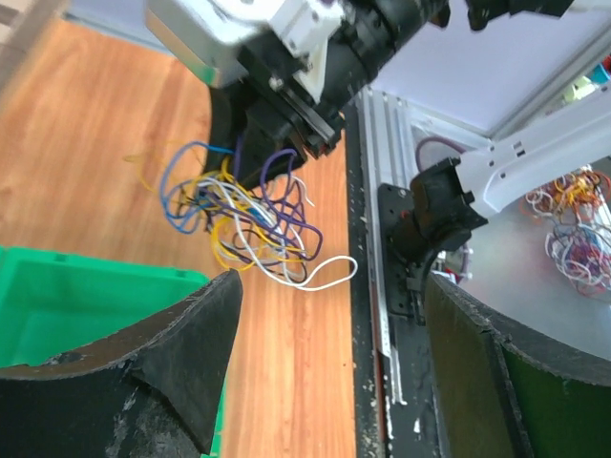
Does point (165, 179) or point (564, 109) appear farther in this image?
point (165, 179)

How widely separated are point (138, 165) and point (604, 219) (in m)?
0.88

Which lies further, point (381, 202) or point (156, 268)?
point (381, 202)

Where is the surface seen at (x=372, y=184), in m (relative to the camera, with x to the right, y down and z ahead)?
(0.100, -0.066, 0.606)

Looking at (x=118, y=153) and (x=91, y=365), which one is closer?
(x=91, y=365)

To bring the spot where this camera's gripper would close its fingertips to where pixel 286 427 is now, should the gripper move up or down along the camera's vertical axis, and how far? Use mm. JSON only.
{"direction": "down", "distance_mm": 175}

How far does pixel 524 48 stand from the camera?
638mm

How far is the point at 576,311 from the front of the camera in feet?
2.08

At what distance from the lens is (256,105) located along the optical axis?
0.671 ft

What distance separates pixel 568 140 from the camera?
0.37 meters

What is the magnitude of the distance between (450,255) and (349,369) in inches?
9.43

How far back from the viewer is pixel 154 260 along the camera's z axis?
43.4cm

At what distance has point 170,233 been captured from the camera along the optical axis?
45.5 cm

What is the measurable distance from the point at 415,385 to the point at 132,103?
0.48 m

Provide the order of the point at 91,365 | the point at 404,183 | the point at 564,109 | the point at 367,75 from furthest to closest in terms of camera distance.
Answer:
the point at 404,183 → the point at 564,109 → the point at 367,75 → the point at 91,365

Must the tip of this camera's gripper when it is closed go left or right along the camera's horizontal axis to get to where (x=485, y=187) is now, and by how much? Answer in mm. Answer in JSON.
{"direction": "right", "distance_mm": 176}

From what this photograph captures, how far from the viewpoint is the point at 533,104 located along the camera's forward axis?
0.71 m

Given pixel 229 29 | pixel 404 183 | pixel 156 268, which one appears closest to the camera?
pixel 229 29

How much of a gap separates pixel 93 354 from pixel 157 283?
0.29 meters

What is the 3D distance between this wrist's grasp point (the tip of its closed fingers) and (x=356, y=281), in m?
0.38

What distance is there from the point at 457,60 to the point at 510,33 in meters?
0.09

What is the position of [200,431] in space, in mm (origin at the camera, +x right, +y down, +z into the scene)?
(-27, 52, 107)

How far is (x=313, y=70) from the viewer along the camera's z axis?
18.6cm

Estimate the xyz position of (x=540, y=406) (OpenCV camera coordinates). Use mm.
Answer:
(38, 29, 64)

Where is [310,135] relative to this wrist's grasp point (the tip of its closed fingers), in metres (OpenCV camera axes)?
(-0.006, -0.071, 0.085)

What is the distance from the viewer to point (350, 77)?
229mm

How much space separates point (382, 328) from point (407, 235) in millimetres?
122
